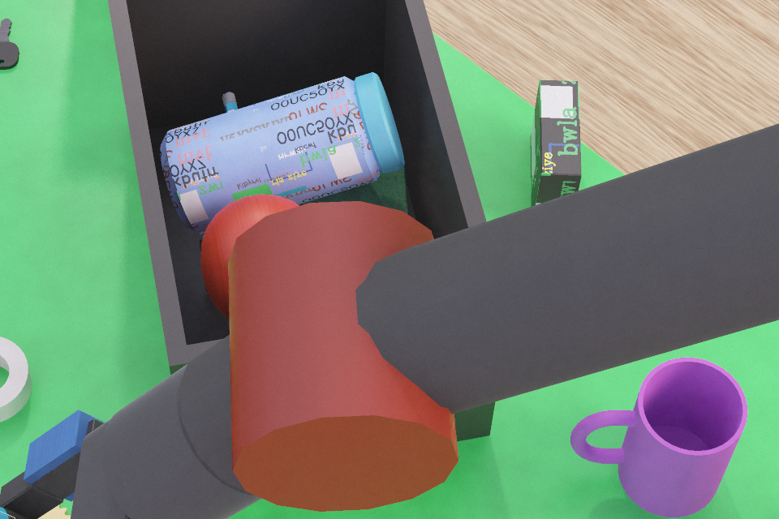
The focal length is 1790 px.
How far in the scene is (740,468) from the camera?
117.7 centimetres

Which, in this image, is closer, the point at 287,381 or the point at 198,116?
the point at 287,381

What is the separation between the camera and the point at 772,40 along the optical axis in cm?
246.1

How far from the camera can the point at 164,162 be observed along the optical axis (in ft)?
3.689

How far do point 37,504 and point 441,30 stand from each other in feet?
5.135

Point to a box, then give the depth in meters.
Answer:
(555, 141), 1.224 meters

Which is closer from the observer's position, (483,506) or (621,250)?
(621,250)

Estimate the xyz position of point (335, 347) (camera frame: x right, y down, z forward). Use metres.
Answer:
(-0.023, 0.037, 0.761)

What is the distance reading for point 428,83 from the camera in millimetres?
1125

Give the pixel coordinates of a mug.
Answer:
[683,419]

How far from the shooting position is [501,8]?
2479 mm

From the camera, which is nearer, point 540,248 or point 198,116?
point 540,248

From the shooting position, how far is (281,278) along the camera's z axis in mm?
786

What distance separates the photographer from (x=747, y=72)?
243.1 centimetres

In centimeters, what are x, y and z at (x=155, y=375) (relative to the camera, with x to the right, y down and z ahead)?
(-15.7, 7.8, 120.2)

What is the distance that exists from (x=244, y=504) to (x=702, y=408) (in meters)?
0.407

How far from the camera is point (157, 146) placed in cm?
129.7

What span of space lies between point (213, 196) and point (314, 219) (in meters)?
0.334

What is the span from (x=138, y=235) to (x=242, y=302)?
1.558 feet
